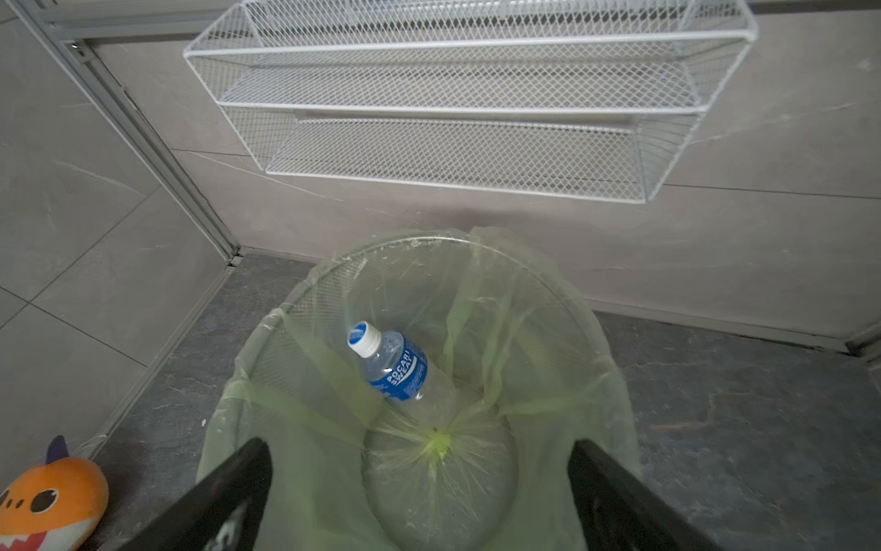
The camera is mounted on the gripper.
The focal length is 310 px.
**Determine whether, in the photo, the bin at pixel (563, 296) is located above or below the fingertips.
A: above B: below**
A: above

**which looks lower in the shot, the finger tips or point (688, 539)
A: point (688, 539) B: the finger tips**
A: point (688, 539)

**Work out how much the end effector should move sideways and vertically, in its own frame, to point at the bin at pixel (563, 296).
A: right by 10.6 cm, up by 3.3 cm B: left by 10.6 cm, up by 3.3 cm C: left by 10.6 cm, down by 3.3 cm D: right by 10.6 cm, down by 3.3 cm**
D: right by 10.6 cm, down by 3.3 cm

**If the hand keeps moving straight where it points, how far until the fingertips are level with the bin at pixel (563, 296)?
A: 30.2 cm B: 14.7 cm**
B: 14.7 cm

